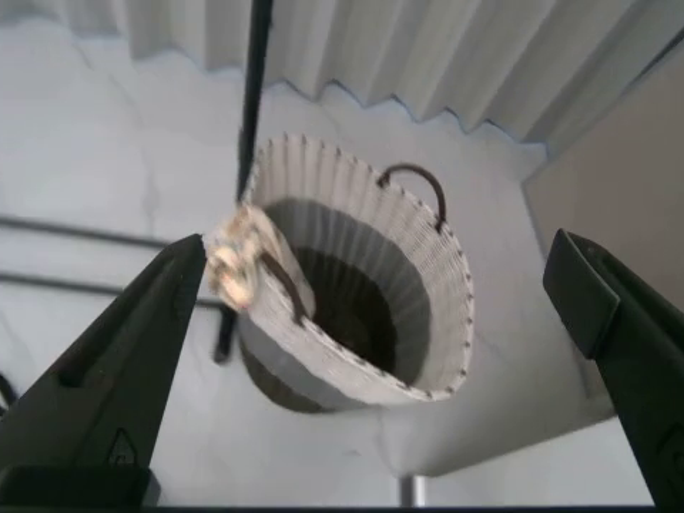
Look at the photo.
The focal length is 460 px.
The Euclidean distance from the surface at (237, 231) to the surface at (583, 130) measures 49.3 inches.
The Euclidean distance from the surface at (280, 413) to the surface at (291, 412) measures 1.0 inches.
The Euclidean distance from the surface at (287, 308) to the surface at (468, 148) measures 46.4 inches.
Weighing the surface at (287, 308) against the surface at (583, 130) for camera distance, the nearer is the surface at (287, 308).
